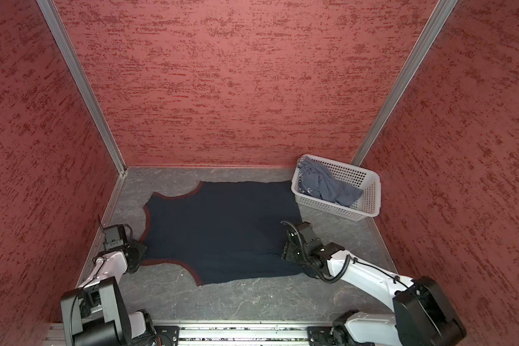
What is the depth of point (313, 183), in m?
1.038
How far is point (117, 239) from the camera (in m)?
0.715
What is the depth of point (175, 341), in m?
0.744
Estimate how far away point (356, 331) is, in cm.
61.9
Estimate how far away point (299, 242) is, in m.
0.699
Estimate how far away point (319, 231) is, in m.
1.019
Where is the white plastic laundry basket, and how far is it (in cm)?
(337, 188), 109.3 cm
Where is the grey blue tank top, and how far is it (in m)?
(314, 179), 1.037 m
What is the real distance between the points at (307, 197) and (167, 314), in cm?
68.7
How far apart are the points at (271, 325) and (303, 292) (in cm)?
16.2
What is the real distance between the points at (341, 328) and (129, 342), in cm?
55.2
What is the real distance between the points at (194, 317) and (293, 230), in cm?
43.4
